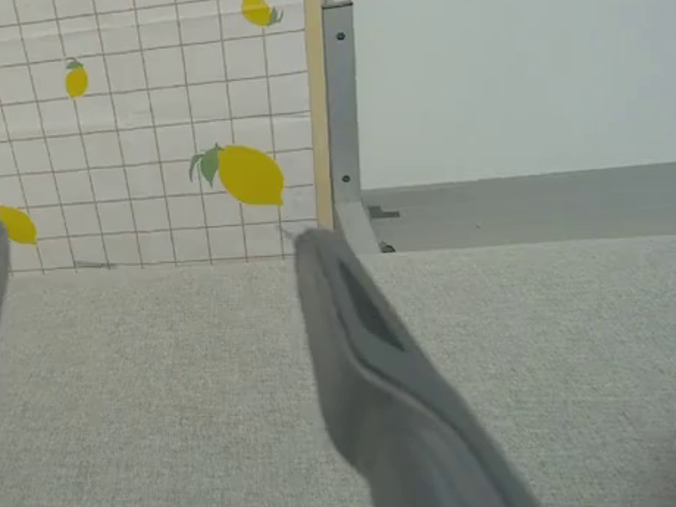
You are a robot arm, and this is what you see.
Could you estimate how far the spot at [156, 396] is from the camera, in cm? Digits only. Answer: 33.6
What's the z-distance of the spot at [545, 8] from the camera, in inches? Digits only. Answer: 41.8
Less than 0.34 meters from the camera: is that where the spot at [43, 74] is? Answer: Nope
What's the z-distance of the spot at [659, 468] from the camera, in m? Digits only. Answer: 0.309
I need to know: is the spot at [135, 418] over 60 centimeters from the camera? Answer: Nope
